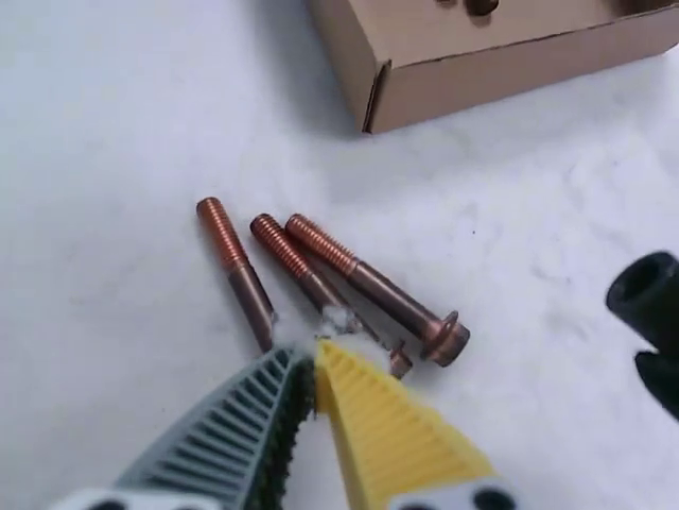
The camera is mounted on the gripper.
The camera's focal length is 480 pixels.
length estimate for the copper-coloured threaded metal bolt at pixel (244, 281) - 6 cm
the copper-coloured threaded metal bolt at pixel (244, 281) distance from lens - 16 cm
